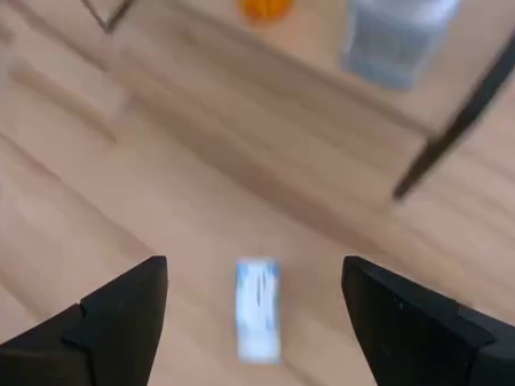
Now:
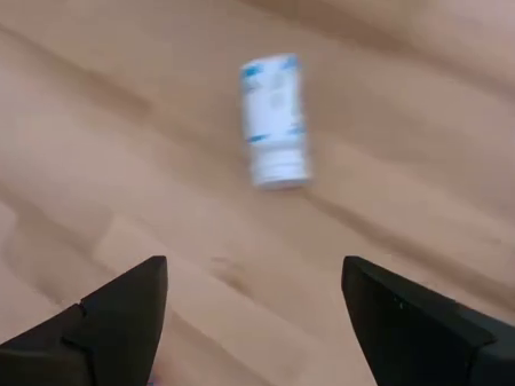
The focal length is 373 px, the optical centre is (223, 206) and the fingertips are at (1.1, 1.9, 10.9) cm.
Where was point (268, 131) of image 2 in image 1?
[251, 321]
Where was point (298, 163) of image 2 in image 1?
[272, 348]
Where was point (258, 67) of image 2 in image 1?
[247, 268]
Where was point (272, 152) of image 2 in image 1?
[253, 338]
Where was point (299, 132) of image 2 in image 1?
[274, 326]
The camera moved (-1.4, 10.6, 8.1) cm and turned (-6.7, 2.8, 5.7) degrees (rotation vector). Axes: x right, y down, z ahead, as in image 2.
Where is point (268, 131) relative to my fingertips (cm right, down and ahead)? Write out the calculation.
Match in image 1: (251, 321)
Lens distortion: small
With the camera's turn undone = (251, 321) rotated by (6.7, -2.8, -5.7) degrees = (241, 272)
Parallax in y = 272 - 131 = 141 px
Pixels from centre = 272 - 206 = 66 px
Depth = (focal length * move down - pixels from centre * move ahead) / parallax = (373 * 10.6 - 66 * 8.1) / 141 = (3953.8 - 534.6) / 141 = 3419.2 / 141 = 24.2 cm
Right of the camera = (x - centre x) * depth / focal length = (268 - 223) * 24.2 / 373 = 2.9 cm
Down from the camera = (y - centre y) * depth / focal length = (131 - 206) * 24.2 / 373 = -4.9 cm
From the fingertips = (right, down, depth) - fingertips = (2.9, -4.9, 24.2) - (1.1, 1.9, 10.9) = (1.8, -6.8, 13.3) cm
If I closed now, would that point be between the fingertips? no
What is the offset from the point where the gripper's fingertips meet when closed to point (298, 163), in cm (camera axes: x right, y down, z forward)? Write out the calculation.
Match in image 1: (272, 348)
Lens distortion: small
With the camera's turn undone = (272, 348) rotated by (6.7, -2.8, -5.7) degrees = (263, 295)
Parallax in y = 295 - 163 = 132 px
Pixels from centre = 295 - 206 = 89 px
Depth = (focal length * move down - pixels from centre * move ahead) / parallax = (373 * 10.6 - 89 * 8.1) / 132 = (3953.8 - 720.9) / 132 = 3232.9 / 132 = 24.5 cm
Right of the camera = (x - centre x) * depth / focal length = (298 - 223) * 24.5 / 373 = 4.9 cm
Down from the camera = (y - centre y) * depth / focal length = (163 - 206) * 24.5 / 373 = -2.8 cm
From the fingertips = (right, down, depth) - fingertips = (4.9, -2.8, 24.5) - (1.1, 1.9, 10.9) = (3.8, -4.7, 13.6) cm
If I closed now, would that point be between the fingertips? no
